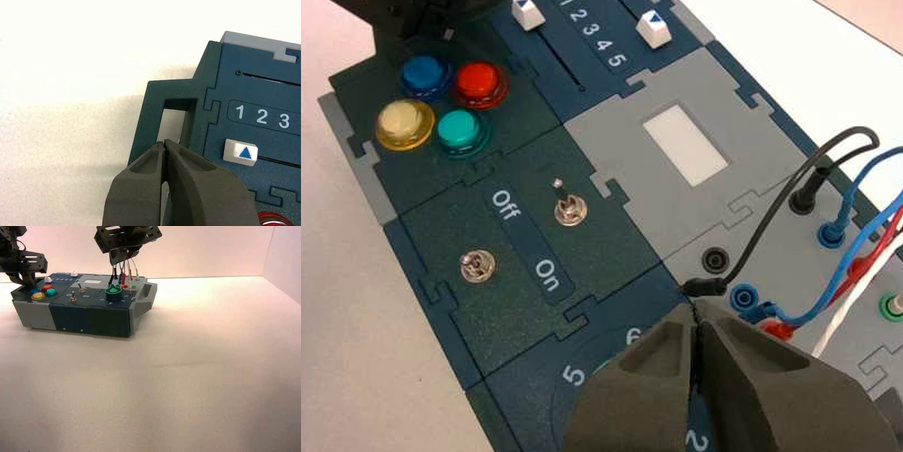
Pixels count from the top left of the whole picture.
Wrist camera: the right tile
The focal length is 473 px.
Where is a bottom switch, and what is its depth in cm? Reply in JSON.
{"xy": [475, 264], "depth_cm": 23.2}
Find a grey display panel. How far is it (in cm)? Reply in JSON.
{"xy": [684, 145], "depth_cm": 25.9}
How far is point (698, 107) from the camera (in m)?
0.266
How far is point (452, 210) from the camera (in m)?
0.244
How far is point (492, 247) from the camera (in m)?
0.237
